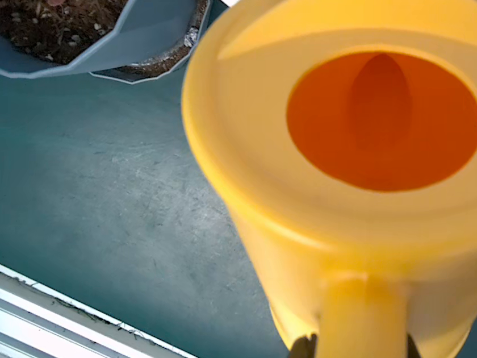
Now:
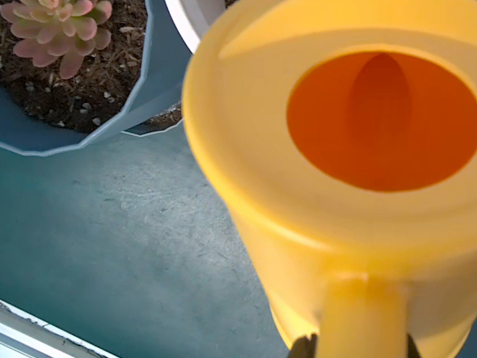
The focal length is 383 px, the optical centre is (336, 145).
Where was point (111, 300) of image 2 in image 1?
[102, 258]
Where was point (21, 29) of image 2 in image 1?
out of view
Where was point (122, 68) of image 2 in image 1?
out of view
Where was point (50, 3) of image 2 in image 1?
out of view
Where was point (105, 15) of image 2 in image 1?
out of view
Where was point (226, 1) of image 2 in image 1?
out of view
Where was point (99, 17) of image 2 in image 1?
out of view
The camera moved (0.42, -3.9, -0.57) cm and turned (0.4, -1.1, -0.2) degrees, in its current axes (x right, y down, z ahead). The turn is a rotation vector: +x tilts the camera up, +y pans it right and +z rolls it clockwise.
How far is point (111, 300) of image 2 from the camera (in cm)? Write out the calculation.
Same point in image 1: (102, 258)
Lens distortion: small, but non-square pixels can throw off triangulation
Depth by eye ≈ 36.4 cm
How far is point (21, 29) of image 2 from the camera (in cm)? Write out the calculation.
Same point in image 1: out of view, so can't triangulate
Depth by eye ≈ 22.4 cm
